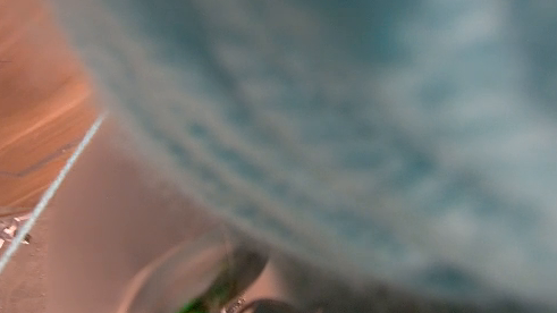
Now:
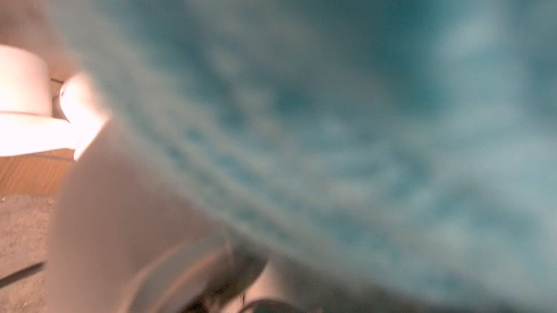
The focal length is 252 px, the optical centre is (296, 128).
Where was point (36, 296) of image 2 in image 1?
out of view
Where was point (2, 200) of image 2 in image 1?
out of view
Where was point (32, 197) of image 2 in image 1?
out of view
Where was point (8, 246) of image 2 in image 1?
out of view
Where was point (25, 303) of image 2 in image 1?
out of view
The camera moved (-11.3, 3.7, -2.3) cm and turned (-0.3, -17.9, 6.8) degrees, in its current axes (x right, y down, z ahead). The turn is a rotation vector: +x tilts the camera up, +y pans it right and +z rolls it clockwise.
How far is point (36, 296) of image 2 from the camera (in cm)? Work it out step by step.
Match in image 1: out of view, so can't triangulate
Depth ≈ 66.5 cm
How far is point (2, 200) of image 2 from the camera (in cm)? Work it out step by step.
Match in image 1: out of view, so can't triangulate
Depth ≈ 70.5 cm
